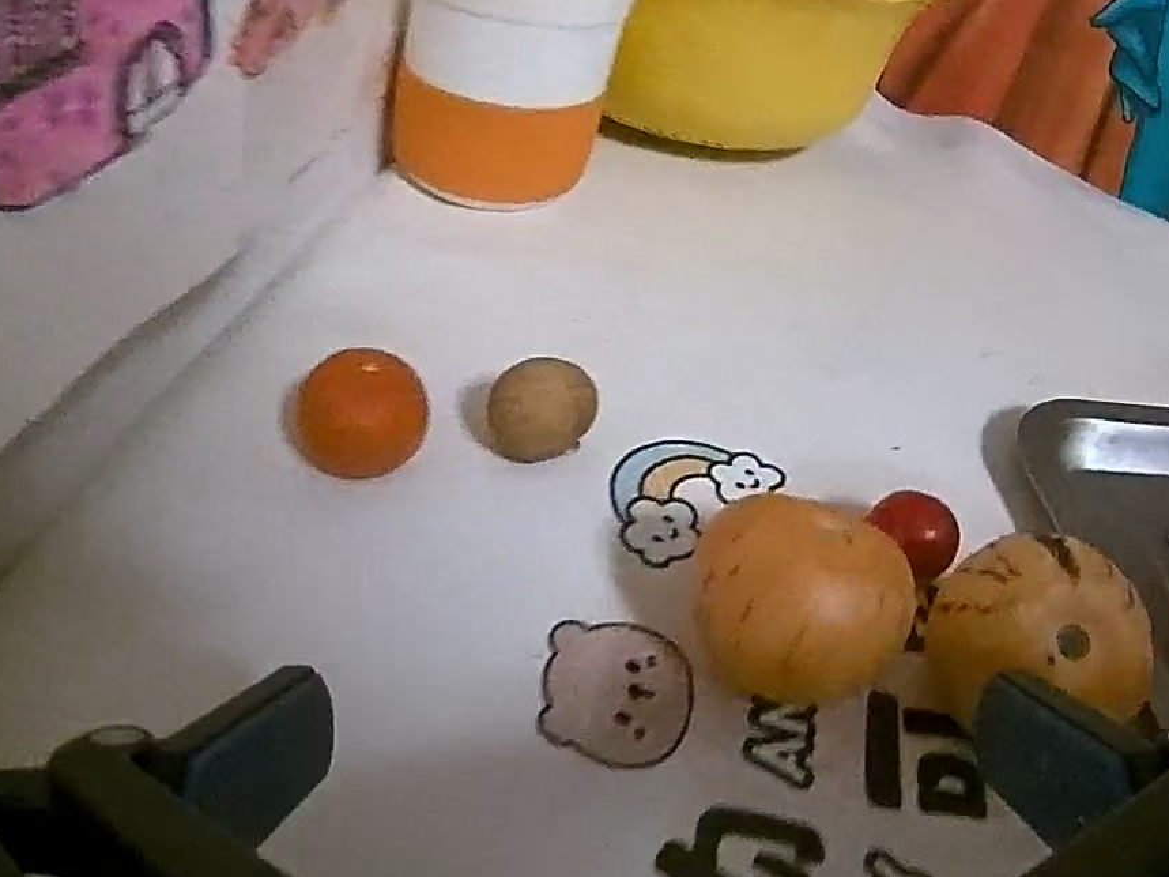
- Direction in the image for moving the small orange fruit at [361, 417] to the yellow bowl at [731, 61]? Answer up or down.
- Up.
- Direction check: does moving the small orange fruit at [361, 417] to the yellow bowl at [731, 61] mean going left or right in the image?
- Right.
- Can you confirm whether the small orange fruit at [361, 417] is narrower than 7 centimeters? True or false?
- True.
- Tell me whether the yellow bowl at [731, 61] has to head closer to the camera or farther from the camera to reach the small orange fruit at [361, 417].
- Closer.
